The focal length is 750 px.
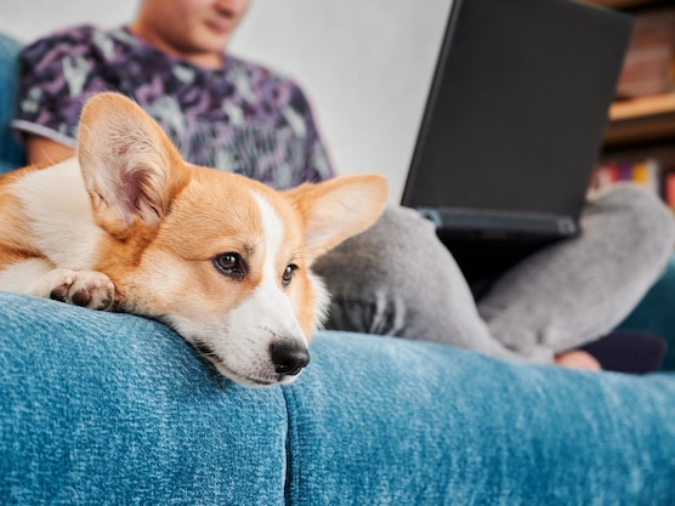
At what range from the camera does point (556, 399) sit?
0.96 m

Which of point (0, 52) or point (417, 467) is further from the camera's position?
point (0, 52)

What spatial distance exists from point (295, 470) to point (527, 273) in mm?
794

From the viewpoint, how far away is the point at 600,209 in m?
1.42

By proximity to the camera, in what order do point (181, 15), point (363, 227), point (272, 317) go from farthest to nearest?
point (181, 15)
point (363, 227)
point (272, 317)

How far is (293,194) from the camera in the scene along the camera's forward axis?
97 centimetres

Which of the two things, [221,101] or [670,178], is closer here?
[221,101]

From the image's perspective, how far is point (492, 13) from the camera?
1.12 m

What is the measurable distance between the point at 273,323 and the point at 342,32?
198 cm

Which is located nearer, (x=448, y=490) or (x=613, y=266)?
(x=448, y=490)

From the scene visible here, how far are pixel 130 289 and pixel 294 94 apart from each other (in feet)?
4.15

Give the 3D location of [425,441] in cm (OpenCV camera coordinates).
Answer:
(9, 20, 78)

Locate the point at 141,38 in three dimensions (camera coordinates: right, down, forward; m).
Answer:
(-0.45, -0.50, 1.72)

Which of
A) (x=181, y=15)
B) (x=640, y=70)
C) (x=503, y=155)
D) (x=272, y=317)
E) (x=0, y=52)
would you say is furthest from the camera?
(x=640, y=70)

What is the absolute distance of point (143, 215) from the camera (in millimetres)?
780

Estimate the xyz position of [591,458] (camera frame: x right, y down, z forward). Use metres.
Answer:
(0.32, 0.26, 0.95)

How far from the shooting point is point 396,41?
271 centimetres

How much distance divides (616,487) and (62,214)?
2.50 ft

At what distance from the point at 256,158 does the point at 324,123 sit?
2.81ft

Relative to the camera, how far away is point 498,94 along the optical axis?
117 cm

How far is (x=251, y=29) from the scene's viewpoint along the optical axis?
7.28 ft

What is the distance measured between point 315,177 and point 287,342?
1146 millimetres

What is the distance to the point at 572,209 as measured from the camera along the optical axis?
1.34m
